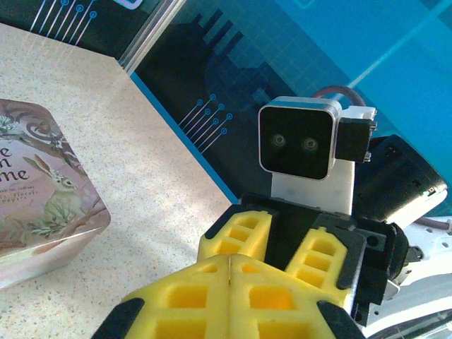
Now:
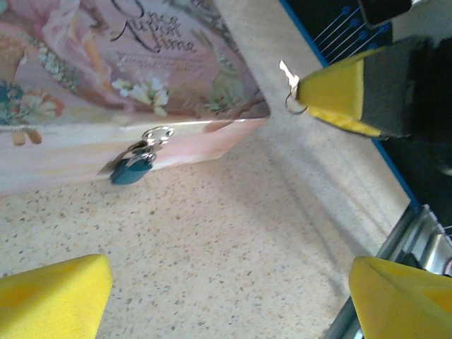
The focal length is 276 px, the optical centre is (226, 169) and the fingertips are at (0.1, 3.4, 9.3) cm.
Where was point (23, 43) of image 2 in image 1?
out of view
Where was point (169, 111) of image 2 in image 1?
out of view
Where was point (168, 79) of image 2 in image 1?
out of view
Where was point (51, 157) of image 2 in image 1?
out of view
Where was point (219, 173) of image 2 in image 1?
[71, 278]
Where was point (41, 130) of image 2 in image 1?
out of view
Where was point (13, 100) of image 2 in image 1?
out of view
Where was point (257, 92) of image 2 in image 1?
[97, 202]
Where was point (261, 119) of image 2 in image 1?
[99, 228]
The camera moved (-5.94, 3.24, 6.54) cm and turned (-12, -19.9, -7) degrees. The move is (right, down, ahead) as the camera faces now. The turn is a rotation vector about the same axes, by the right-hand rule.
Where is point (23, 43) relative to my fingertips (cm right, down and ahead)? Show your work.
In image 1: out of view, so can't triangulate
Depth ≈ 14.6 cm
Right of the camera ≈ -10.9 cm
Down from the camera ≈ -6.7 cm
From the fingertips = (right, down, depth) - fingertips = (-10.9, -6.7, 14.6) - (0.1, 3.4, 9.3) = (-11.0, -10.1, 5.3) cm
Between the fingers? no
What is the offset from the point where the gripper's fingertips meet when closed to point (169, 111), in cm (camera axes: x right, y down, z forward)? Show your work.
In image 1: out of view, so can't triangulate
Depth ≈ 18.4 cm
Right of the camera = (x - centre x) × depth / focal length = (169 - 226) × 18.4 / 276 = -3.8 cm
Down from the camera = (y - centre y) × depth / focal length = (111 - 169) × 18.4 / 276 = -3.9 cm
From the fingertips = (right, down, depth) - fingertips = (-3.8, -3.9, 18.4) - (0.1, 3.4, 9.3) = (-3.9, -7.3, 9.1) cm
Between the fingers? no
